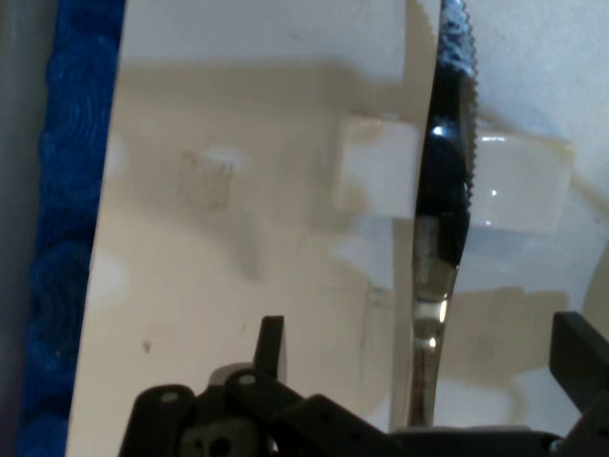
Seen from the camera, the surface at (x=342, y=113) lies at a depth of 21 cm.
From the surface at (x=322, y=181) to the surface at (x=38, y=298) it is 33 cm.
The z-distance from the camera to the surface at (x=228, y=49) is 21 cm.
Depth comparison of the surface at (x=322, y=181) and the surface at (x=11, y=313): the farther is the surface at (x=11, y=313).
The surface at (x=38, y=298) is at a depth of 46 cm.
